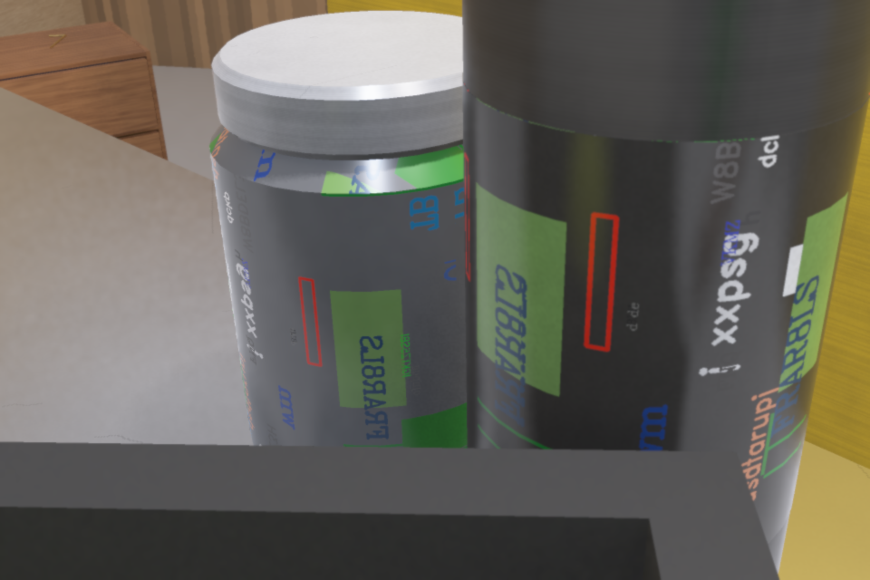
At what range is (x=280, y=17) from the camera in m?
3.519

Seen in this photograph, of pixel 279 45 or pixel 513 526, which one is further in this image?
pixel 279 45

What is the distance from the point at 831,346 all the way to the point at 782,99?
456 millimetres

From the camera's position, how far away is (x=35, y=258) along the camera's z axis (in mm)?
361

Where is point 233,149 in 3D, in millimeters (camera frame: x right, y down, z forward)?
(-42, -29, 208)

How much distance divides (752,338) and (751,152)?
0.029 m

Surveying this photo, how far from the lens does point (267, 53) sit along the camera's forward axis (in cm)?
21.0

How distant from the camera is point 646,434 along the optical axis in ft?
0.482

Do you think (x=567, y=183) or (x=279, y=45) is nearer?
(x=567, y=183)

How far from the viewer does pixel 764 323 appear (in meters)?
0.140

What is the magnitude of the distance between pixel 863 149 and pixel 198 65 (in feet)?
11.387

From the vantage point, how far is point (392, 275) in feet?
0.665

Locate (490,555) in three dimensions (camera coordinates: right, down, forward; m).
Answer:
(0.007, 0.034, 0.127)

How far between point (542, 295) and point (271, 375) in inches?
3.88

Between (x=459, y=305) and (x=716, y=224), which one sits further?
(x=459, y=305)

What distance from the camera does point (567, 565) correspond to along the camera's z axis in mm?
127

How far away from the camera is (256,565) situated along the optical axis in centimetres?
13.0
